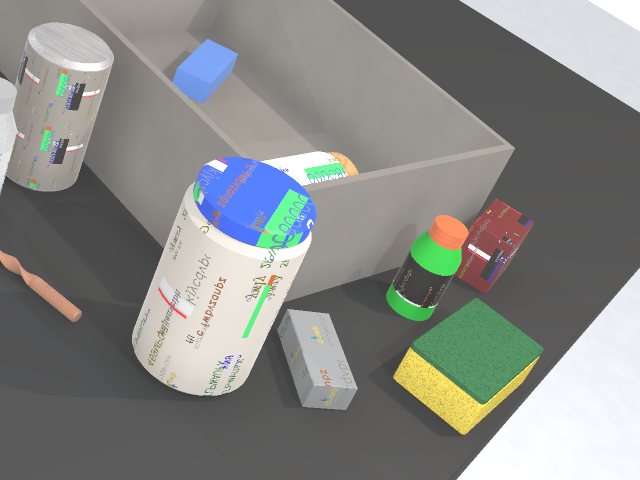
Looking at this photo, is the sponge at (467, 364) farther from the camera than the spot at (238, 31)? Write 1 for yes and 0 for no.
0
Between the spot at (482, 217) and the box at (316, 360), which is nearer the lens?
the box at (316, 360)
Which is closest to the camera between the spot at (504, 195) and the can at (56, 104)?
the can at (56, 104)
